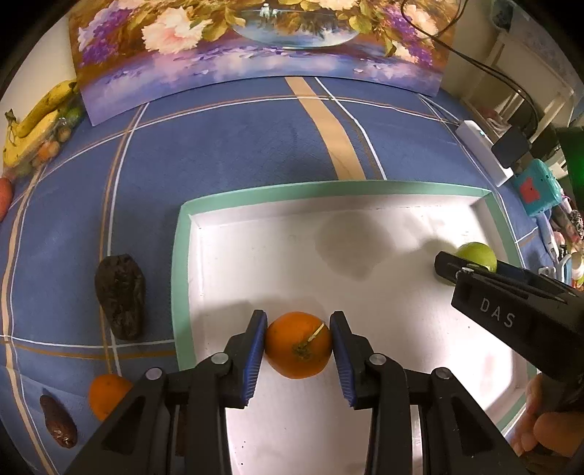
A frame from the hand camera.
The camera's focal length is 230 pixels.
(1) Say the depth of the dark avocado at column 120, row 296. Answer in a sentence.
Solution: The camera's distance to the dark avocado at column 120, row 296 comes out to 4.0 in.
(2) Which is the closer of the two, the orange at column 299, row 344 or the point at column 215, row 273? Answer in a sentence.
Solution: Of the orange at column 299, row 344 and the point at column 215, row 273, nearest the camera position is the orange at column 299, row 344.
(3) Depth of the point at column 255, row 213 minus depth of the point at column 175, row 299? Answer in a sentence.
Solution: Taking the point at column 175, row 299 as the reference, the point at column 255, row 213 is farther away by 1.6 in.
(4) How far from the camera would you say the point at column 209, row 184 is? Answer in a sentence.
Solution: In this image, the depth of the point at column 209, row 184 is roughly 6.1 in.
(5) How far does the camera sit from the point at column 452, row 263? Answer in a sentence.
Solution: The distance from the camera to the point at column 452, row 263 is 5.2 in.
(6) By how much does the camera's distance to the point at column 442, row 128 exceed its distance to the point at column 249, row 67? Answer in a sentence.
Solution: The camera's distance to the point at column 442, row 128 is greater than its distance to the point at column 249, row 67 by 1.4 in.
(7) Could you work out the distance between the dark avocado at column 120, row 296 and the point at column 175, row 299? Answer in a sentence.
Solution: distance from the dark avocado at column 120, row 296 to the point at column 175, row 299 is roughly 1.7 in
